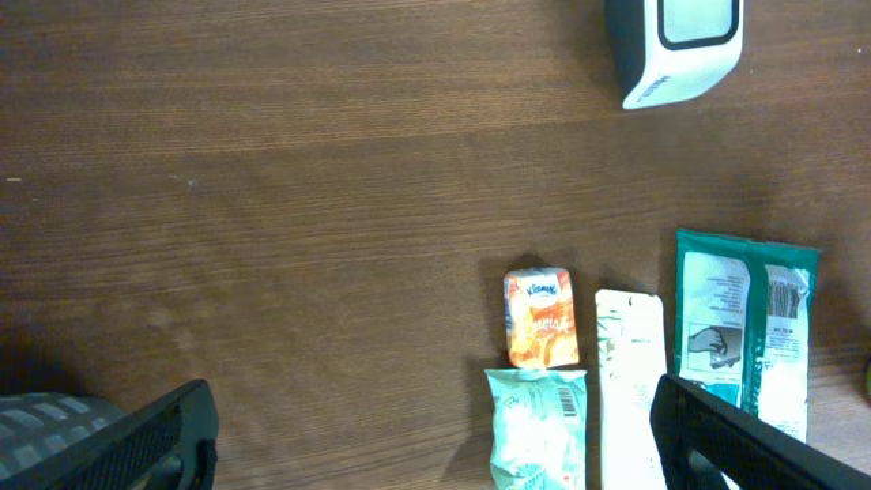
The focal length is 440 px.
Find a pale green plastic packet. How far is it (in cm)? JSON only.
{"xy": [539, 396], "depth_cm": 34.4}
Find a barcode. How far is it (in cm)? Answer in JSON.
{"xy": [784, 297], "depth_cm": 39.3}
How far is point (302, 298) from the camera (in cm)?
35.5
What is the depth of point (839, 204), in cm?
43.3
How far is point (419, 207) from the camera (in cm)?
37.6
